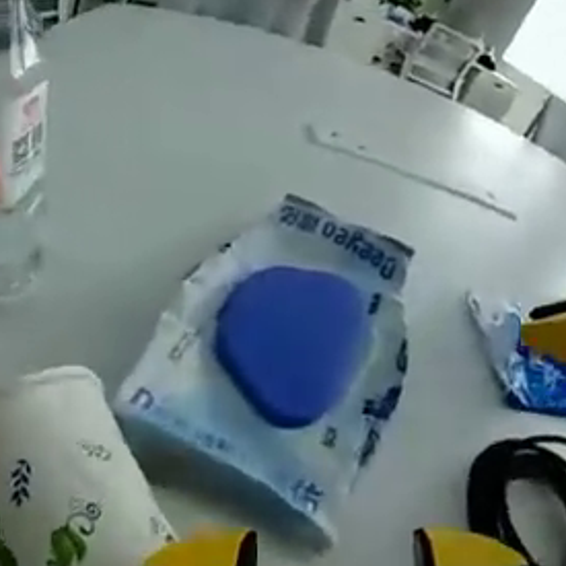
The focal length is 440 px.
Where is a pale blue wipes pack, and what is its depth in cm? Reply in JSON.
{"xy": [262, 396], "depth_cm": 19.2}
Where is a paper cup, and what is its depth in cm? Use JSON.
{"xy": [42, 470], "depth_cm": 8.9}
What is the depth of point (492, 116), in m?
2.928
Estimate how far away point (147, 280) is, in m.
0.222
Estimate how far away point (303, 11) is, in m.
0.821
